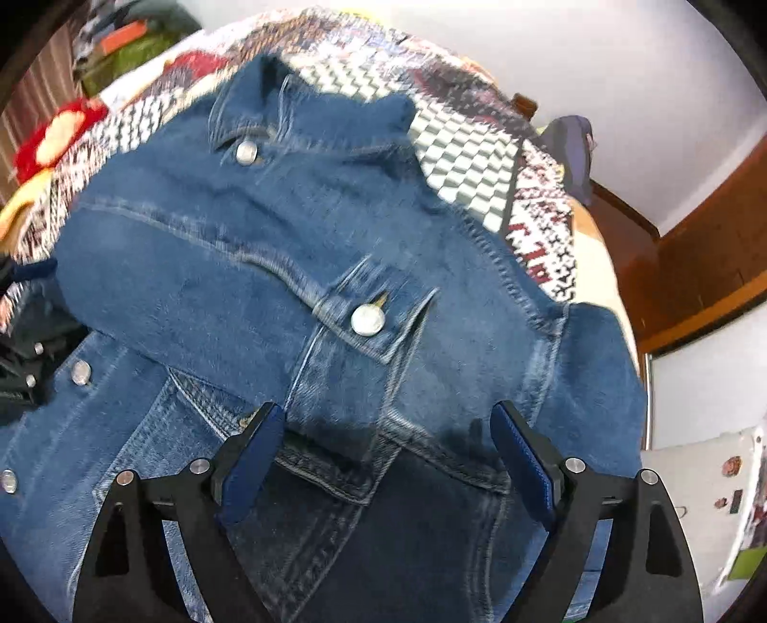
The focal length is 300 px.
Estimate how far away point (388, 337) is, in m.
0.15
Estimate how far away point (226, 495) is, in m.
0.06
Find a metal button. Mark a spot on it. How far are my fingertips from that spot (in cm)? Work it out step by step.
Where the fingertips would meet: at (389, 404), depth ≈ 12.9 cm
Metal button: at (368, 318), depth ≈ 15.3 cm
Ahead = object depth - fingertip depth = 15.3 - 12.9 = 2.4 cm
Right of the fingertips ≈ -1.0 cm
Down from the fingertips ≈ -3.9 cm
Total distance = √(ahead² + right² + down²) = √(2.4² + (-1.0)² + (-3.9)²) = 4.7 cm
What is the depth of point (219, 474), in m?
0.06
